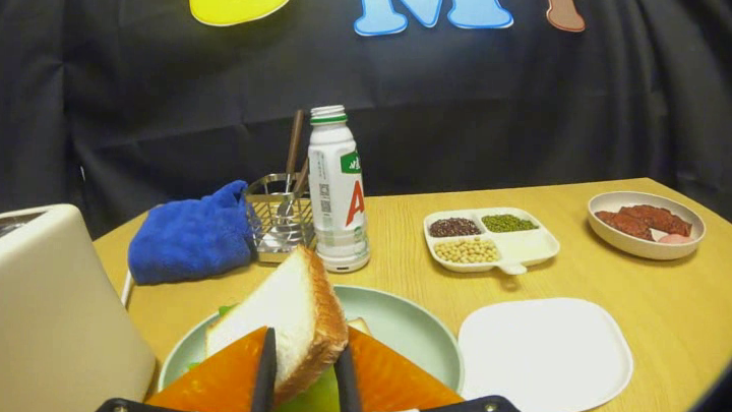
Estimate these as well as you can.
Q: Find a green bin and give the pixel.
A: I can't tell, because I don't see any green bin.
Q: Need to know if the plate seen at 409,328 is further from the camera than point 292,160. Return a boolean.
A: False
